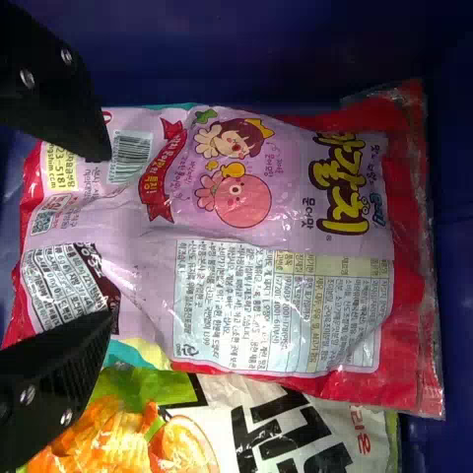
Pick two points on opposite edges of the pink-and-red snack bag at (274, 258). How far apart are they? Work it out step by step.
Actual size ≈ 21.5 cm
Opposite edges: (12, 275), (430, 248)
Size in the image = √((430 − 12)² + (275 − 248)²) = 419 px
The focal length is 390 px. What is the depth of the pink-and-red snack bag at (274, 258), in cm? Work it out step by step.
Depth = focal length × actual size ÷ size in the image = 390 × 21.5 ÷ 419 = 20.0 cm
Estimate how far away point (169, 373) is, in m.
0.207
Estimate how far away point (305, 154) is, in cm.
19.8
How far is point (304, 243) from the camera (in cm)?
18.7
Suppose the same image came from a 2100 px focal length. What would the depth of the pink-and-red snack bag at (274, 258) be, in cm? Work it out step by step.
Depth = focal length × actual size ÷ size in the image = 2100 × 21.5 ÷ 419 = 107.8 cm
